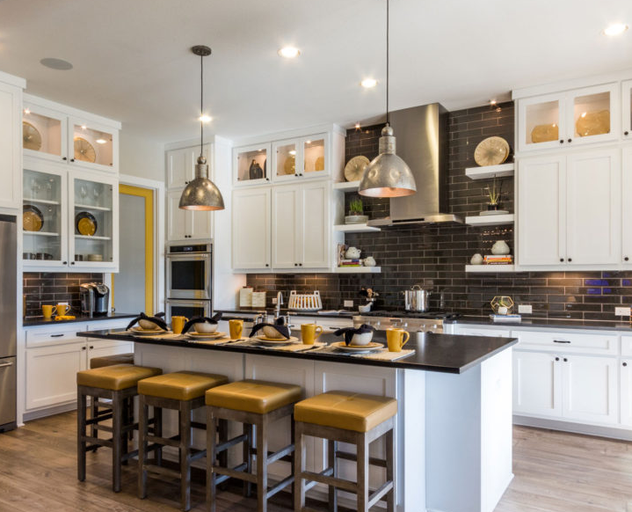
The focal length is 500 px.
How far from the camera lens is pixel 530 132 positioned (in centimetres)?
459

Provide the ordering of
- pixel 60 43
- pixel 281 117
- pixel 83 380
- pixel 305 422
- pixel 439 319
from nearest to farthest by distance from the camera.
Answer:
pixel 305 422 < pixel 83 380 < pixel 60 43 < pixel 439 319 < pixel 281 117

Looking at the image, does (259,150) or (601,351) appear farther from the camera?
(259,150)

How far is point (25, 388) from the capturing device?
14.0 ft

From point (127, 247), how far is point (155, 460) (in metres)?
3.37

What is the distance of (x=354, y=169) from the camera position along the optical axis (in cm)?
558

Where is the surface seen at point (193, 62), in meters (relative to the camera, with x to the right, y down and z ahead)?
(-0.96, -1.51, 3.99)

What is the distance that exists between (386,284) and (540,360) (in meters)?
1.83

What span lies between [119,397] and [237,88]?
285 centimetres

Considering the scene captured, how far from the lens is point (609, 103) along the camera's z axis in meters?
4.27

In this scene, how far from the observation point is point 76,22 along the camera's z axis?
3352 millimetres

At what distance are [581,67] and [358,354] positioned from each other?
10.6 ft

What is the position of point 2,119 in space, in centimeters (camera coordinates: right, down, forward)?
(-261, -114, 419)

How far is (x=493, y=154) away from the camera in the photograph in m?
4.90

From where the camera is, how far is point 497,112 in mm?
4982

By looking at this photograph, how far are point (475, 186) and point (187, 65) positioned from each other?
2933 mm

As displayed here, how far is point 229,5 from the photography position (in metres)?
3.17

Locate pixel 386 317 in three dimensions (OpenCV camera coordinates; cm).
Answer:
(68, 60, 487)

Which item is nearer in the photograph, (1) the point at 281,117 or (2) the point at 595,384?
(2) the point at 595,384

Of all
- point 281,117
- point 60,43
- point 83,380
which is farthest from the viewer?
point 281,117

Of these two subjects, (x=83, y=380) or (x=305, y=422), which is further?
(x=83, y=380)

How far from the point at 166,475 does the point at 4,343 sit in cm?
206

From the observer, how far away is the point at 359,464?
2.15 m
